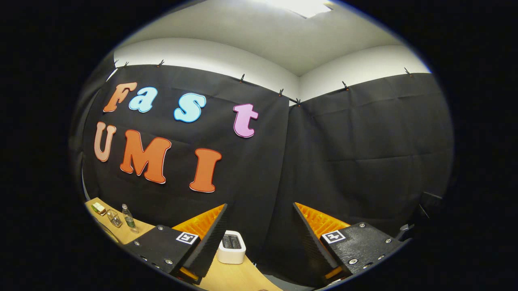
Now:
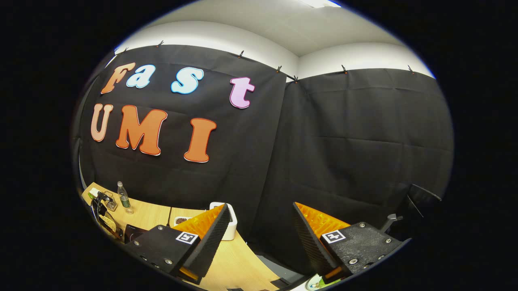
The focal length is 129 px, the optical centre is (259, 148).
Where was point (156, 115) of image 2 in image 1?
[159, 144]
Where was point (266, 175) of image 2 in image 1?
[275, 202]
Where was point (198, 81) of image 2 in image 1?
[201, 108]
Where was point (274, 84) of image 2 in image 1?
[277, 109]
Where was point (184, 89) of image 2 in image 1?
[187, 117]
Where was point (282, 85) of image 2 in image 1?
[285, 109]
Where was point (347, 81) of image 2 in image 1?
[350, 99]
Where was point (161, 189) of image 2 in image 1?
[167, 217]
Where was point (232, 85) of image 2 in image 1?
[235, 112]
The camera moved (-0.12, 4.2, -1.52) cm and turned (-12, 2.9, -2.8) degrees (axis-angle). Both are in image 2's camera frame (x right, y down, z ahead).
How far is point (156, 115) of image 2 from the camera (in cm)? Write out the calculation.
In image 1: (159, 144)
Lens distortion: too large to triangulate
Depth by eye ≈ 60.1 cm
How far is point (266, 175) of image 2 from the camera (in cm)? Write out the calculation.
In image 1: (275, 202)
Lens distortion: too large to triangulate
Depth by eye ≈ 110.9 cm
